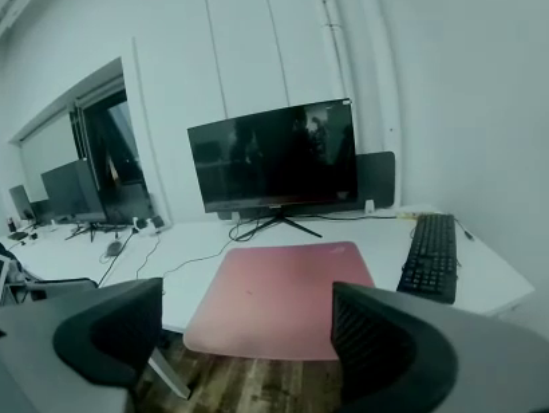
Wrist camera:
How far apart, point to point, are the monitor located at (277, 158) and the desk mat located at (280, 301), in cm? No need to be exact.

Roughly 47 centimeters in a straight line.

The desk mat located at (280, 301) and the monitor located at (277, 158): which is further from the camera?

The more distant is the monitor.

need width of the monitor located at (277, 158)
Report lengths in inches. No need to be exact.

That'd be about 14 inches.

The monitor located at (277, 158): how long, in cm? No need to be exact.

61 centimeters end to end.

